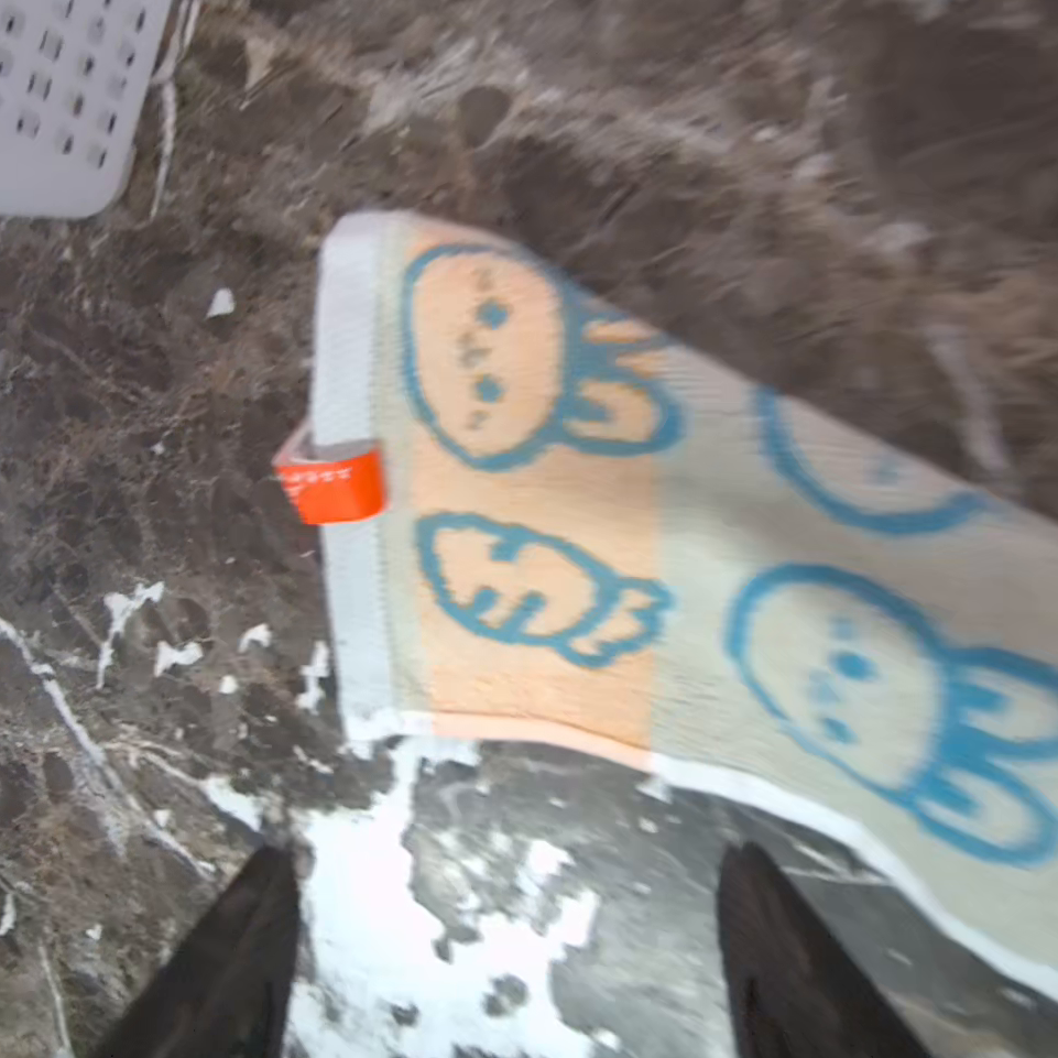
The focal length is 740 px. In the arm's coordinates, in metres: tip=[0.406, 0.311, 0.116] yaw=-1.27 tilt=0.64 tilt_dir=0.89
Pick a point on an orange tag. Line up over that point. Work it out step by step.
Orange tag: pixel (335, 488)
Where the gripper would land: (643, 705)
Gap right in the image ≈ -0.066 m
Gap up in the image ≈ 0.050 m
Image right, in the arm's axes = (cos(yaw), sin(yaw)) = (cos(-1.27), sin(-1.27)) = (0.296, -0.955)
Image up, in the arm's axes = (-sin(yaw), cos(yaw)) = (0.955, 0.296)
Move = gap right × image right + gap up × image up = -0.066 × (0.296, -0.955) + 0.050 × (0.955, 0.296) = (0.028, 0.078) m
Goal = tip + move = (0.406, 0.311) + (0.028, 0.078) = (0.434, 0.389) m
Length of the move = √(0.028² + 0.078²) = 0.083 m
Lined up already (within 0.02 m)? 0.083 ≥ 0.02, so no
